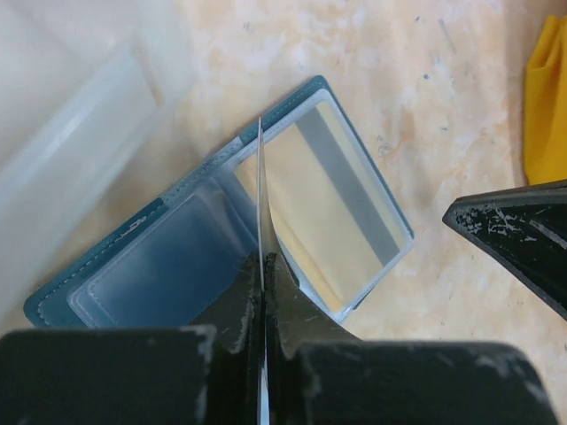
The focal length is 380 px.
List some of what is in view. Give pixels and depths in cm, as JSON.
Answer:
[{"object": "tan striped card", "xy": [325, 208], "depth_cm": 17.7}]

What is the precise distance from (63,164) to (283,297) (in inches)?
2.61

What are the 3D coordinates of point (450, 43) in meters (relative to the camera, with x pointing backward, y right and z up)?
(-0.253, 0.109, 0.110)

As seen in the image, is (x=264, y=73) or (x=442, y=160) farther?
(x=442, y=160)

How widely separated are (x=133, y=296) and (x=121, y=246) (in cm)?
1.9

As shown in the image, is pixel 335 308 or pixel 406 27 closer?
pixel 335 308

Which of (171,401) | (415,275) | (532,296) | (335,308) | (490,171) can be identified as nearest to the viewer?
(171,401)

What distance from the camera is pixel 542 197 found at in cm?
15.8

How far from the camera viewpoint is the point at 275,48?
179mm

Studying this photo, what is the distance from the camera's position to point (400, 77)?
0.739 ft

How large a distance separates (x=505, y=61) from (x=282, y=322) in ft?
0.969

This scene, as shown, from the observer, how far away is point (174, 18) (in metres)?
0.153

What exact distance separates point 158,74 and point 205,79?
5.3 centimetres

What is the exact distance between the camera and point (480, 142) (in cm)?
26.6

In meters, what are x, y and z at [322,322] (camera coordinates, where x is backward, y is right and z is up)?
(-0.085, 0.008, -0.024)

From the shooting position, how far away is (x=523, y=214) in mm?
165

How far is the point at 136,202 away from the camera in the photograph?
142mm

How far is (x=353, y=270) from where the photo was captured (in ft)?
0.608
